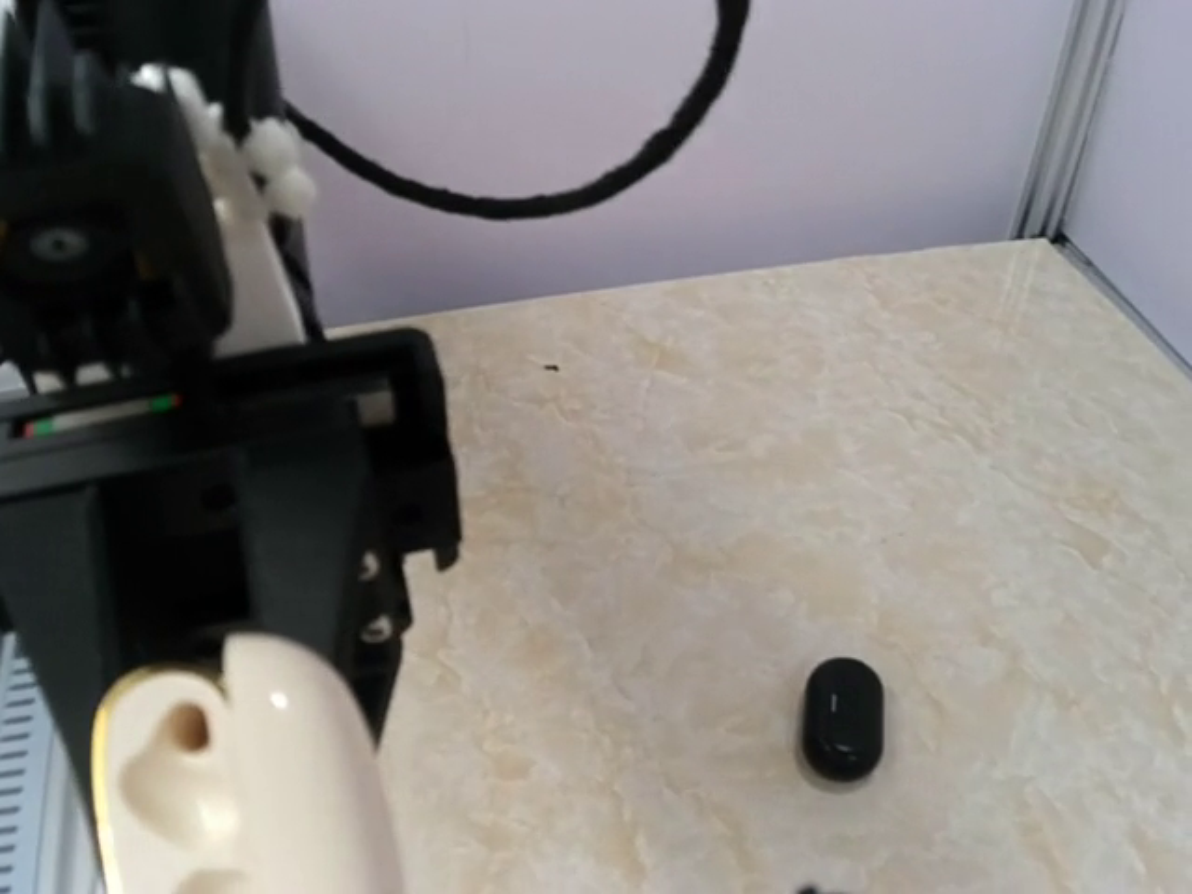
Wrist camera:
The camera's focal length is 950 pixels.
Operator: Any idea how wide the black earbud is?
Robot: 3.9 cm
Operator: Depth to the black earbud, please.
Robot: 43.8 cm
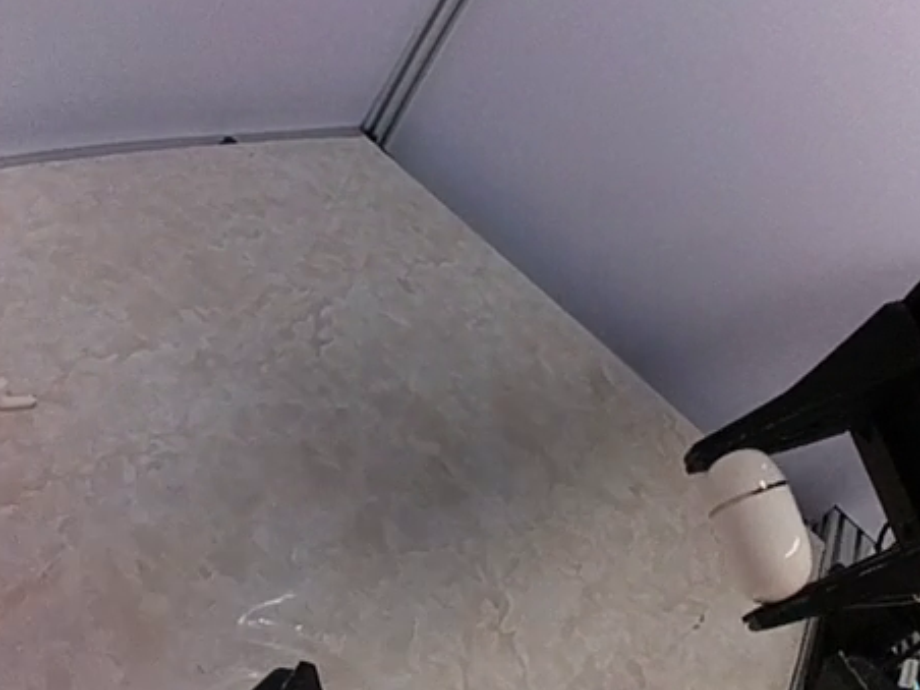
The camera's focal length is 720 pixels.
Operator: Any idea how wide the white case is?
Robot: 2.4 cm
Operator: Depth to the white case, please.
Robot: 18.7 cm
